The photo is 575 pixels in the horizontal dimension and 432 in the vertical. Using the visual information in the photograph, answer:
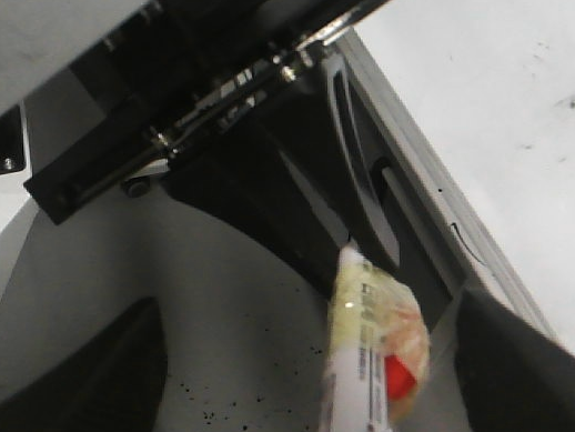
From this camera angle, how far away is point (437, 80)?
35.6cm

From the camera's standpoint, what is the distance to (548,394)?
78 mm

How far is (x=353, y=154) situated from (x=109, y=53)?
7.9 cm

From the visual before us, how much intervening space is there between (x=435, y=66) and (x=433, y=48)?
0.048 ft

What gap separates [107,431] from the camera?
0.088 meters

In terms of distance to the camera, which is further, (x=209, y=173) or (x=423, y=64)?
(x=423, y=64)

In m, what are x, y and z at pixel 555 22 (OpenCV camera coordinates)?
(0.162, -0.117, 0.318)

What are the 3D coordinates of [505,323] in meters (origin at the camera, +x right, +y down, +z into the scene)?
(0.038, 0.019, 0.096)

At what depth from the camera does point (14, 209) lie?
0.444 m

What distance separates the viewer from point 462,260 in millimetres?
314

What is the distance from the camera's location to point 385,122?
0.370m

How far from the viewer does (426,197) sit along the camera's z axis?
1.116ft

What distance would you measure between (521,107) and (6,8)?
0.302m

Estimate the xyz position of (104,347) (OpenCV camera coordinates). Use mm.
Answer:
(-30, 21, 93)

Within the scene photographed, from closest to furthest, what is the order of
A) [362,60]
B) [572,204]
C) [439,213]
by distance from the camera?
[572,204], [439,213], [362,60]

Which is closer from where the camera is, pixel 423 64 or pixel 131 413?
pixel 131 413

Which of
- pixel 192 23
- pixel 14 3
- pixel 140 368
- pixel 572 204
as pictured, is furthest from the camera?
pixel 572 204

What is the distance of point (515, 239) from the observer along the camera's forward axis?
300 mm

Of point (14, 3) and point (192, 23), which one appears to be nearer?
point (14, 3)

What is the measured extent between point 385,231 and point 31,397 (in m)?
0.120

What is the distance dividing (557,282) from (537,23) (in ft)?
0.524

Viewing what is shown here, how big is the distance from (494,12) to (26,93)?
13.01 inches

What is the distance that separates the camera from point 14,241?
1.510 feet
